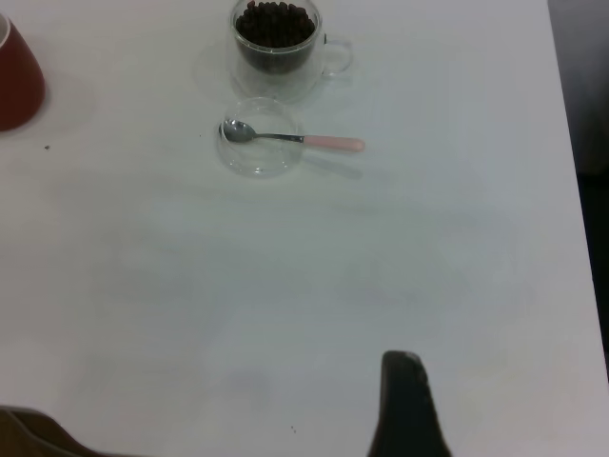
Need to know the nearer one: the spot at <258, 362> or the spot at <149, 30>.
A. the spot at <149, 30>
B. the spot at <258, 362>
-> B
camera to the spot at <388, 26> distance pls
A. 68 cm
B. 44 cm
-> A
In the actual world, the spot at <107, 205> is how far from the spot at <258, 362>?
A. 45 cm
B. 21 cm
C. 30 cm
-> B
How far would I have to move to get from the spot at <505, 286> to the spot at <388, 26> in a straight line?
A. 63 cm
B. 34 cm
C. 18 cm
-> B
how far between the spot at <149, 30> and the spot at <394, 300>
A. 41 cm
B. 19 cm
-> A
